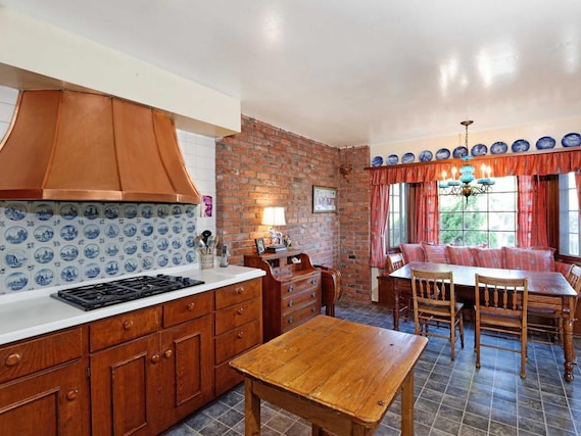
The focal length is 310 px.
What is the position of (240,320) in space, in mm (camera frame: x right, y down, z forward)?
(-413, 843, 2541)

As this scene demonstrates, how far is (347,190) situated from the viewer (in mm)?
5024

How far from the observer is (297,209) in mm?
4168

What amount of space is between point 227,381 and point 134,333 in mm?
944

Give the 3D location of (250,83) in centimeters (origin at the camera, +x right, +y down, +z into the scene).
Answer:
(-33, -113, 258)

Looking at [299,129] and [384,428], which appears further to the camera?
[299,129]

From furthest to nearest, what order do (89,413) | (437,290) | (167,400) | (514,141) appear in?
(514,141)
(437,290)
(167,400)
(89,413)

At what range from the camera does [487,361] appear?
293cm

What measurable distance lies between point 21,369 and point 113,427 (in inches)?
24.8

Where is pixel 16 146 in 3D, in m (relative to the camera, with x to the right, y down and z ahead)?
(-1.56, -0.41, 1.75)

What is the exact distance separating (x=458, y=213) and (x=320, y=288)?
2574mm

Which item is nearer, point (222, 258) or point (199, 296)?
point (199, 296)

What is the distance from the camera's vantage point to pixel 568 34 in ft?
6.26

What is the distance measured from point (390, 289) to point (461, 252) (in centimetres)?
112

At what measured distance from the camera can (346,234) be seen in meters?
5.06

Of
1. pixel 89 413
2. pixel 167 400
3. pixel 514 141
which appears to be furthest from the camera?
pixel 514 141

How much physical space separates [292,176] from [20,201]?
281 centimetres

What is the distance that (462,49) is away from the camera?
2.08 meters

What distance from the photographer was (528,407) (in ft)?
7.34

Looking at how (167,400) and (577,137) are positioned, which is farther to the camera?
(577,137)

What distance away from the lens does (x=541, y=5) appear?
5.38ft

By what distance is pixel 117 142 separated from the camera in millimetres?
1948

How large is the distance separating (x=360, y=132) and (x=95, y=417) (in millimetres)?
3906
